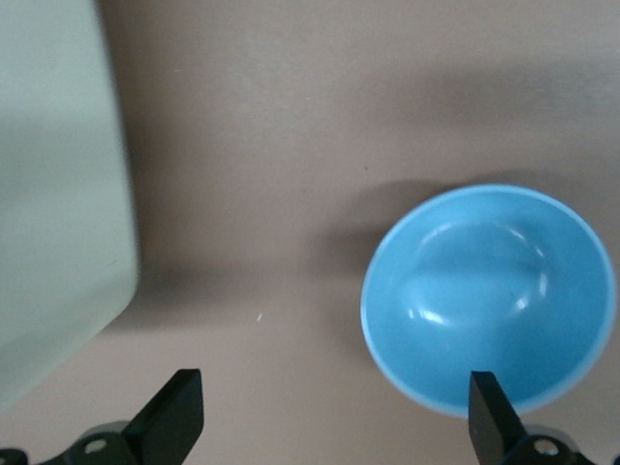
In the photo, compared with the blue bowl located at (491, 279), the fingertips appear lower.
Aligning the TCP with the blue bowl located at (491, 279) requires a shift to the right.
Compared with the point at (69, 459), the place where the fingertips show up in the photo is higher.
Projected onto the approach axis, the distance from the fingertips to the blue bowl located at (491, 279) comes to 12.0 centimeters.
